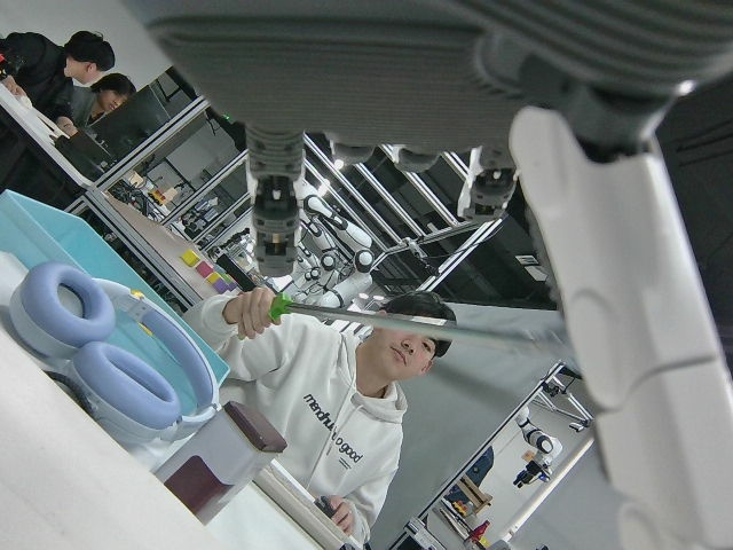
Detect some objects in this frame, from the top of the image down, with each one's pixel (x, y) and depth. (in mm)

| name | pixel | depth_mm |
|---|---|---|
| light blue storage bin | [36, 233] | 551 |
| blue headphones | [65, 315] | 418 |
| white hoodie | [299, 371] | 1202 |

